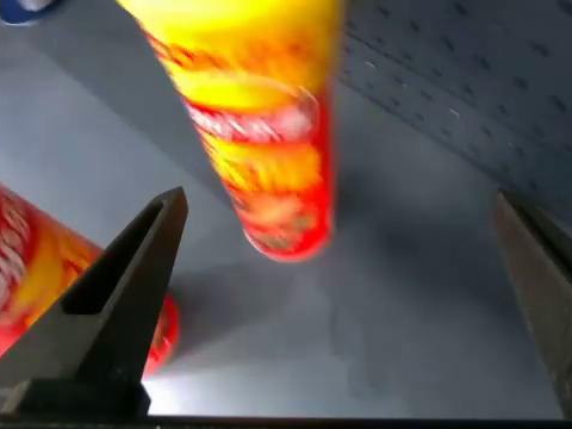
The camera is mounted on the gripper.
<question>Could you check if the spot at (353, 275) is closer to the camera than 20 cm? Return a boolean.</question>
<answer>false</answer>
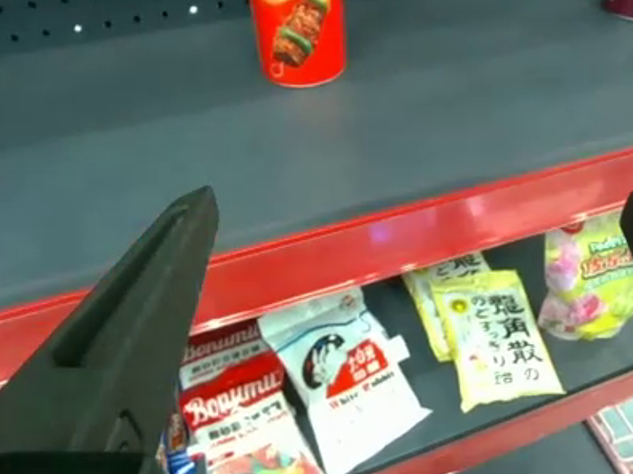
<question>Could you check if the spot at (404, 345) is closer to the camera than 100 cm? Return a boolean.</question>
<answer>true</answer>
